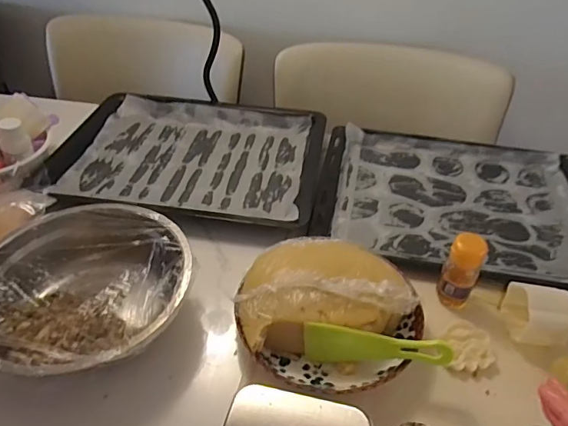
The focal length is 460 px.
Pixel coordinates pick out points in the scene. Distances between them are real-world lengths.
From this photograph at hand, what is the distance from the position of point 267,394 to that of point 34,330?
235 mm

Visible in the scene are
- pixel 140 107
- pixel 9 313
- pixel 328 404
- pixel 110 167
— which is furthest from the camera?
pixel 140 107

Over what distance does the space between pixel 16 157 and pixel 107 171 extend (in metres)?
0.12

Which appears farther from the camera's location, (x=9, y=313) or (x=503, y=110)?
(x=503, y=110)

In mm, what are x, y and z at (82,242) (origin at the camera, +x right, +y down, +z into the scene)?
(-212, 31, 496)

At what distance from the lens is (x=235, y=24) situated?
0.85 m

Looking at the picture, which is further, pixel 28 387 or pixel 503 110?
pixel 503 110

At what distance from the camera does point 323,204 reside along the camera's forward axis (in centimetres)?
63.1

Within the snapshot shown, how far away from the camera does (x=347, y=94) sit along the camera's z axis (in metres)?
0.90

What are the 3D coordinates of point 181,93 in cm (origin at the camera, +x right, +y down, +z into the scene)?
(-25.9, -30.2, 117.7)

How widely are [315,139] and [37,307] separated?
17.83 inches

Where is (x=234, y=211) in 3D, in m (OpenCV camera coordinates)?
(-0.066, -0.003, 0.631)

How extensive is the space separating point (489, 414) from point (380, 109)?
61.6 centimetres

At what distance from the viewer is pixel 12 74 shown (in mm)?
985

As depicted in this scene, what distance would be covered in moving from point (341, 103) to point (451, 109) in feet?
0.69

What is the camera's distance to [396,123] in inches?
36.01

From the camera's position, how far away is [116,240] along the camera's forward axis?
0.50 meters

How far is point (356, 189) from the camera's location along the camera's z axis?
0.68 meters

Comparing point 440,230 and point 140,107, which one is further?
point 140,107

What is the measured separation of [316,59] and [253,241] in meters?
0.44

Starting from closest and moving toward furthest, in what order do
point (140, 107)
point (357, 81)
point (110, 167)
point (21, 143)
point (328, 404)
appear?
1. point (328, 404)
2. point (21, 143)
3. point (110, 167)
4. point (140, 107)
5. point (357, 81)

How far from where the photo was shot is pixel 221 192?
0.66 m

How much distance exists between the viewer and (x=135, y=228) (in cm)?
50.7
